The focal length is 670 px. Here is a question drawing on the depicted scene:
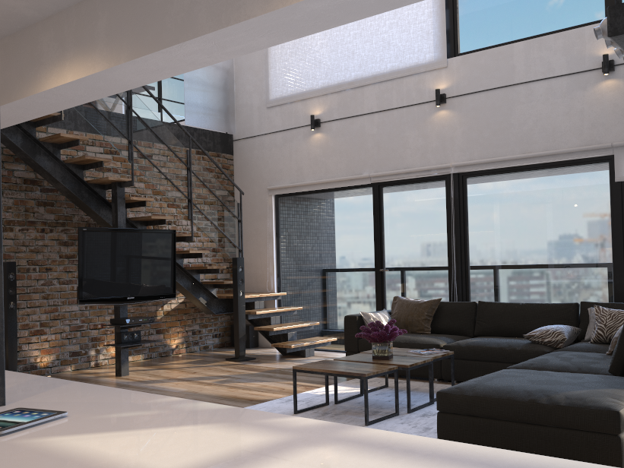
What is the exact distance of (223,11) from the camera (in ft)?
10.5

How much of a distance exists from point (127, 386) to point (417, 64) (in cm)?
466

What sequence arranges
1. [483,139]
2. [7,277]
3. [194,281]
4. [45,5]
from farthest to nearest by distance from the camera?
1. [194,281]
2. [483,139]
3. [7,277]
4. [45,5]

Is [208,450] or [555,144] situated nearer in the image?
[208,450]

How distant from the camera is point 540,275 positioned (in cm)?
688

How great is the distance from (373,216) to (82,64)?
472 centimetres

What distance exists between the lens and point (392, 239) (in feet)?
26.1

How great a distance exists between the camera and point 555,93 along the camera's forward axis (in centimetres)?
675

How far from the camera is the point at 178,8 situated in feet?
11.1

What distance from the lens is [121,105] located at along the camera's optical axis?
6.79m

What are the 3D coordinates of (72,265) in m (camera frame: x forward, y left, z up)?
(7.32, 2.64, -0.35)

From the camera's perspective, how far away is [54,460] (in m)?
1.36

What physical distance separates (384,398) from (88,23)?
3507 mm

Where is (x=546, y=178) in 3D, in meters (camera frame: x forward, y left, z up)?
(6.87, -2.35, 0.56)

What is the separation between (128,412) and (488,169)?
6.01 meters

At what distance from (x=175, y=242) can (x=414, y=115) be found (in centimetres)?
303

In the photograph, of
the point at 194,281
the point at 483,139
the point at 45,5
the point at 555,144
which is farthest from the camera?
the point at 194,281

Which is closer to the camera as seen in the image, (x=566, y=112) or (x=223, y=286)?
(x=566, y=112)

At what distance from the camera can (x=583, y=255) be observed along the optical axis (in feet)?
21.8

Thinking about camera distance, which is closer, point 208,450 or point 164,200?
point 208,450

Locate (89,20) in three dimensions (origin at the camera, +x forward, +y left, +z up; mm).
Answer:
(3859, 1280, 1224)

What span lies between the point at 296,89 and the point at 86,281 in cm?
386

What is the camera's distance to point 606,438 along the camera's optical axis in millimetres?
3360
